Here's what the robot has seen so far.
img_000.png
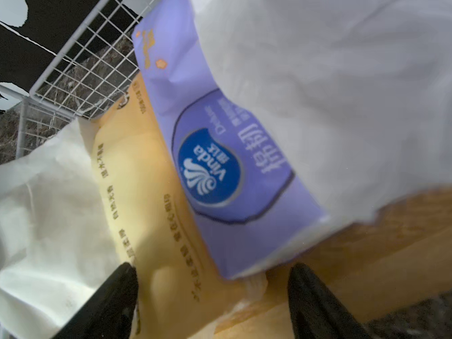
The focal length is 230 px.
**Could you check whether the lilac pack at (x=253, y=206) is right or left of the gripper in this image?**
Right.

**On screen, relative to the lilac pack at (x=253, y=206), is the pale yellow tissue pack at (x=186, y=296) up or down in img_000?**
Down.

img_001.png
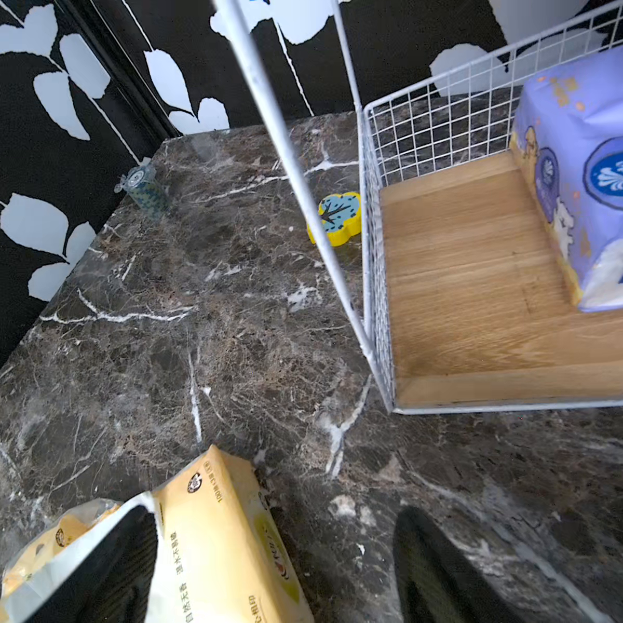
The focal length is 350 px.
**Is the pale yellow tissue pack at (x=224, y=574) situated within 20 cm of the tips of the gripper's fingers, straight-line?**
Yes.

